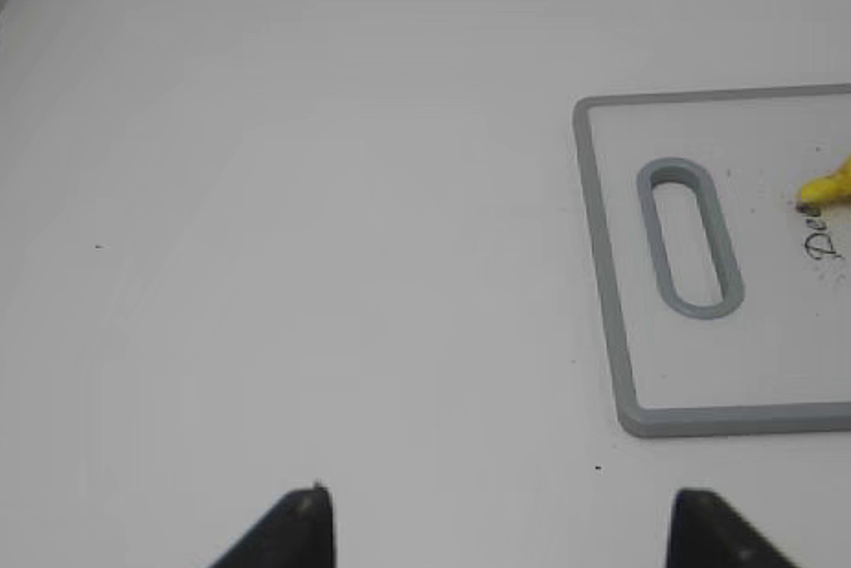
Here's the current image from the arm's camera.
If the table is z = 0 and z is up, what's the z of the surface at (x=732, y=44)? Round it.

0 inches

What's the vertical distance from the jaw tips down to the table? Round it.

9 inches

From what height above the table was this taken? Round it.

13 inches

